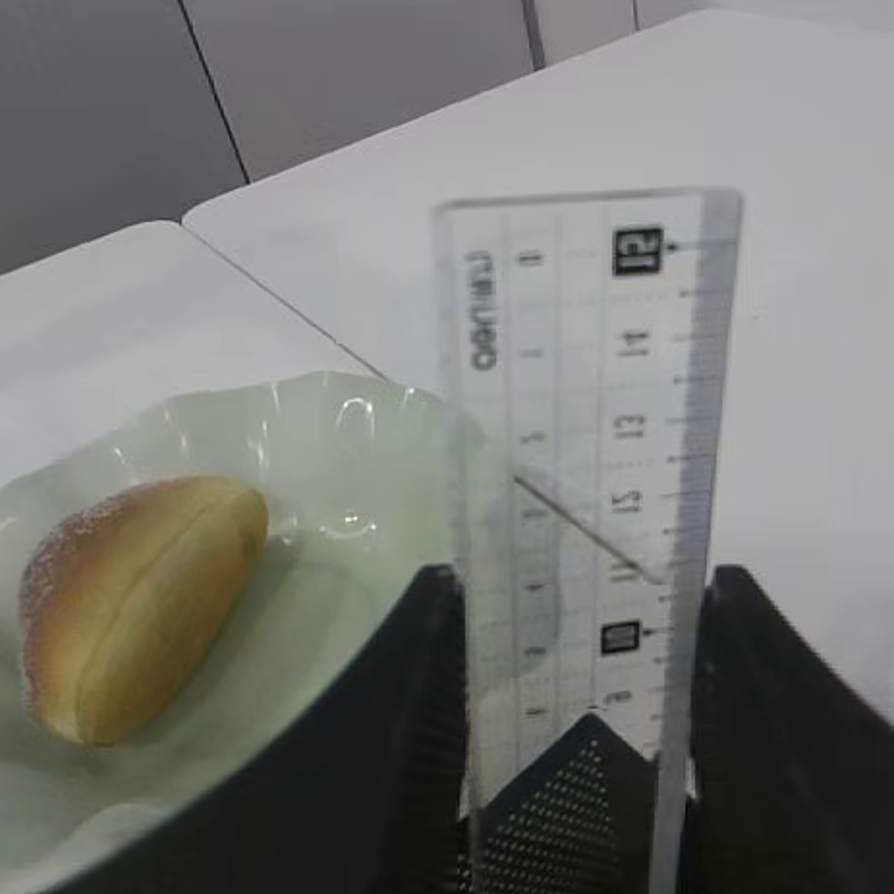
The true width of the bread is 0.069 m.
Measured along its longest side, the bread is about 0.103 m.
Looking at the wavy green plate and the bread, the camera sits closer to the bread.
